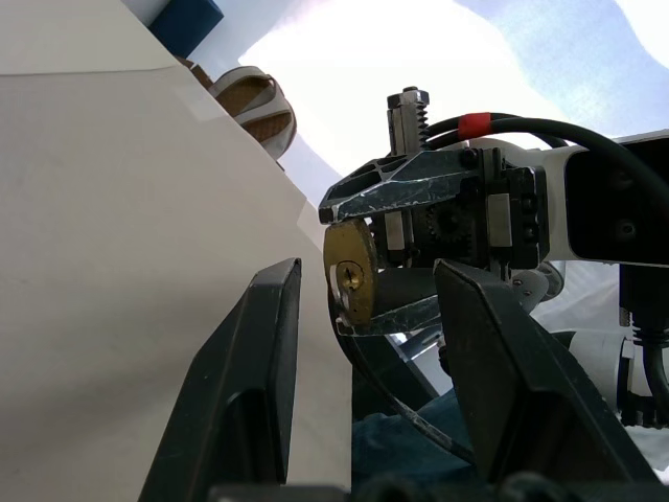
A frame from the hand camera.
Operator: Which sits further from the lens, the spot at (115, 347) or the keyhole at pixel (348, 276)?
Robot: the spot at (115, 347)
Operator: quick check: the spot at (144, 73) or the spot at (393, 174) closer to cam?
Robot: the spot at (393, 174)
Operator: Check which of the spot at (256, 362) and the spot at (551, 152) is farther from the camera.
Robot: the spot at (551, 152)
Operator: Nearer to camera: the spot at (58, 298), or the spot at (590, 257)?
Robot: the spot at (590, 257)
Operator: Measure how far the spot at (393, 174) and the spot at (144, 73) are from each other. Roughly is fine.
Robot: approximately 48 centimetres
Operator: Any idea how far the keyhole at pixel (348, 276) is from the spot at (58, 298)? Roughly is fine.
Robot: approximately 18 centimetres
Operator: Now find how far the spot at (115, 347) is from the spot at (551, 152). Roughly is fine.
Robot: approximately 24 centimetres
